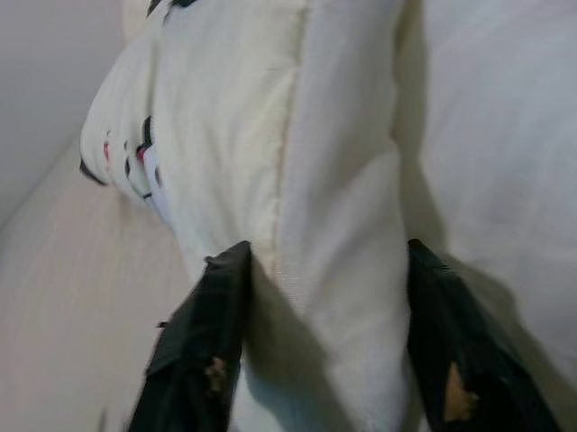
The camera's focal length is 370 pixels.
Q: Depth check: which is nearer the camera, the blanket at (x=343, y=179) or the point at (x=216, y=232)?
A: the blanket at (x=343, y=179)
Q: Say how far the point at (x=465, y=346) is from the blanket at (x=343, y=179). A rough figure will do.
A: 4 cm
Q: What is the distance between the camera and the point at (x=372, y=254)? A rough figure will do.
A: 8 cm
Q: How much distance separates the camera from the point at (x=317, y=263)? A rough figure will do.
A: 8 cm
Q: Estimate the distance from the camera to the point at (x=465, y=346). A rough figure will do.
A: 7 cm
